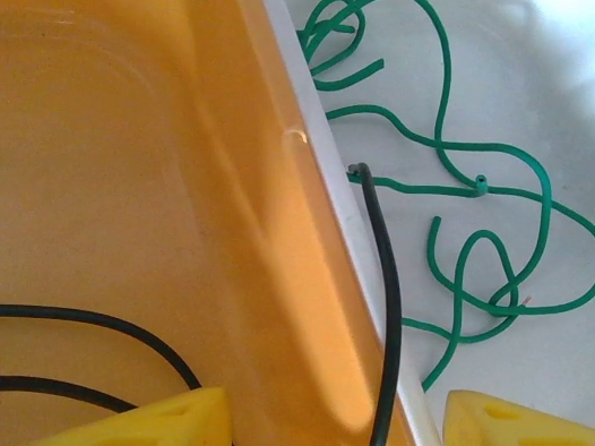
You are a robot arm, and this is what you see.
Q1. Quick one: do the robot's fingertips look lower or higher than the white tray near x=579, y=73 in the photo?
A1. lower

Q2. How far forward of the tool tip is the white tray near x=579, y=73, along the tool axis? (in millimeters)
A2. approximately 143mm

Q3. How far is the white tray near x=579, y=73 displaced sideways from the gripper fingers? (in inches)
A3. right by 4.3in

